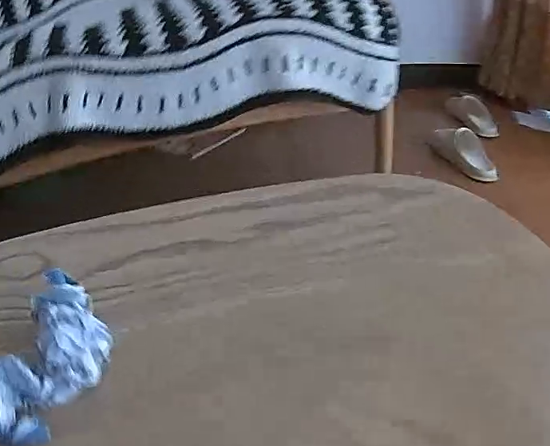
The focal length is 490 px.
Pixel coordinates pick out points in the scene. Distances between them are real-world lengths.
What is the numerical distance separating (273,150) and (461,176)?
1.744 feet

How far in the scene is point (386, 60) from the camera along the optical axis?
881 millimetres

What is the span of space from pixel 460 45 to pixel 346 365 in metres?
1.955

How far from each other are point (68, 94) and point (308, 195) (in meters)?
0.551

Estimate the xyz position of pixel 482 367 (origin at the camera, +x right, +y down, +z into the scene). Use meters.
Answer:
(0.099, 0.060, 0.207)

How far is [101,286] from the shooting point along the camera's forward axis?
25.5 cm

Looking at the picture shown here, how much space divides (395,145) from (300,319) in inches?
50.36

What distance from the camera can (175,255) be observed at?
0.275m

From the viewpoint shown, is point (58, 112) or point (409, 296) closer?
point (409, 296)

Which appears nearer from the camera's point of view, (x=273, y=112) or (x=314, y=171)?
(x=273, y=112)

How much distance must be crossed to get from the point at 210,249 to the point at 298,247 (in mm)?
50

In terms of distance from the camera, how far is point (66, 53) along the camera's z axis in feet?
2.339

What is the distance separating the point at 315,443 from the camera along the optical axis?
17.6 cm

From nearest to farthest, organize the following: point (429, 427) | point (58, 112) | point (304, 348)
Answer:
point (429, 427) → point (304, 348) → point (58, 112)

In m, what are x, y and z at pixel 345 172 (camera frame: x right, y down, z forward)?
(0.186, -0.136, 1.286)

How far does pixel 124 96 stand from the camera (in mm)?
752

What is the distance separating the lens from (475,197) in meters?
0.329

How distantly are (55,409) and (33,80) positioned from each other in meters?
0.660

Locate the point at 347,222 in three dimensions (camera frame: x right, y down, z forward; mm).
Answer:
(44, -2, 300)

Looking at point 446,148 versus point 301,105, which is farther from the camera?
point 446,148

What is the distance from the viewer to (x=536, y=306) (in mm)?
240

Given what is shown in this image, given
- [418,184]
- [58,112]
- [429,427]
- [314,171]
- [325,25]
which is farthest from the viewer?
[314,171]

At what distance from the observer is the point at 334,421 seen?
0.605 ft
